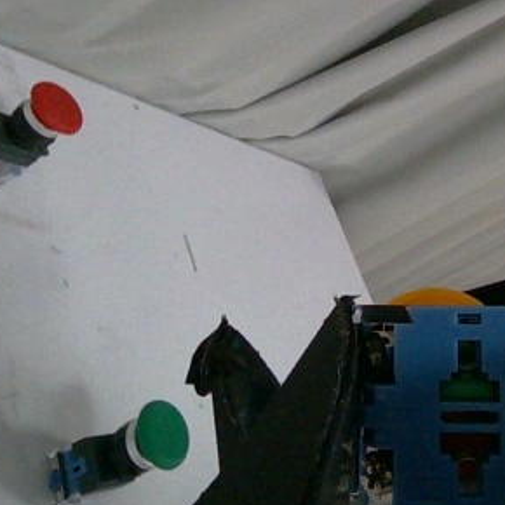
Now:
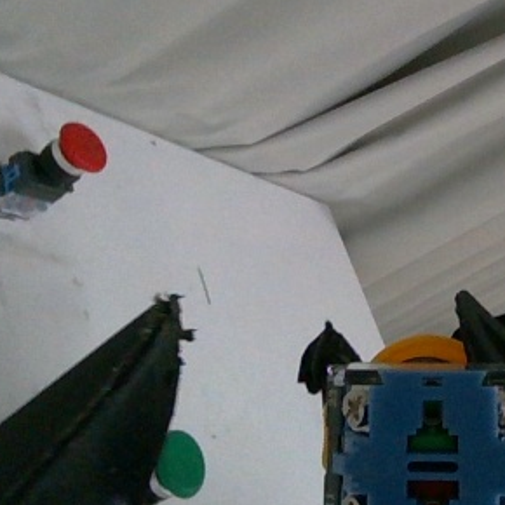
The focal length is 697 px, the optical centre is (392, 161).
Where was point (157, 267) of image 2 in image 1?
[140, 234]
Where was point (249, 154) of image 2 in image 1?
[236, 118]
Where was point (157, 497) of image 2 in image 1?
[138, 468]
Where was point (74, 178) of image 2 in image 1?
[48, 140]
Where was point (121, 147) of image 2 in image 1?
[99, 110]
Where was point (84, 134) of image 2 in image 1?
[57, 95]
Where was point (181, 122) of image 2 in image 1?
[164, 85]
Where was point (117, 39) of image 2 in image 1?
out of view
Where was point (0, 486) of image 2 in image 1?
on the gripper
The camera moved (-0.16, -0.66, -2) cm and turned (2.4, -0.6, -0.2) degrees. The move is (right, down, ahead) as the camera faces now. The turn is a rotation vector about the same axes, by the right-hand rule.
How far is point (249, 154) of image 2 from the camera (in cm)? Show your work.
Same point in image 1: (236, 118)
Lens distortion: small
Without the rotation = (236, 118) rotated by (-2.4, 0.6, 0.2) degrees = (244, 147)
Shift in y = 147 - 154 = -7 px, too small to triangulate
Estimated depth: about 75.7 cm
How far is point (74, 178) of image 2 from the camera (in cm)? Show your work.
Same point in image 1: (48, 140)
Lens distortion: small
Without the rotation = (48, 140) rotated by (-2.4, 0.6, 0.2) degrees = (57, 168)
Shift in x = 57 - 74 = -17 px
Pixels from centre = 57 - 392 = -335 px
Depth = (focal length * move right - pixels from centre * move ahead) / shift = (697 * (-0.16) - (-335) * (-2)) / (-17) = (-111.52 - 670) / (-17) = -781.52 / (-17) = 46.0 cm
